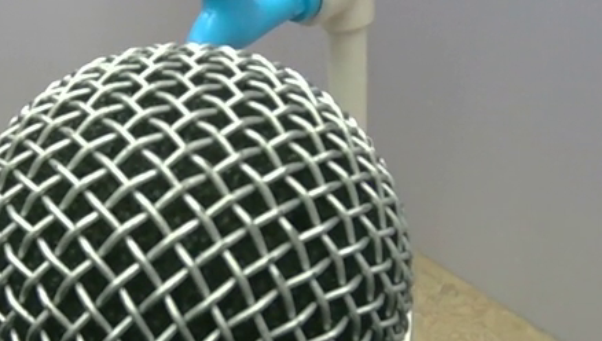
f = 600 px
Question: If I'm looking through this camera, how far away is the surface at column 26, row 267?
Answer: Roughly 5.8 cm from the viewpoint.

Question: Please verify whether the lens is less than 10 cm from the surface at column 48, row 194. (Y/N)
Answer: Y

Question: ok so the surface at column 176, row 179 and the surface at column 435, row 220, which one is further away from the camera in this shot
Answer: The surface at column 435, row 220 is deeper.

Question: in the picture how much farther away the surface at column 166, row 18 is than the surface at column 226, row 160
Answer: About 51.2 cm.

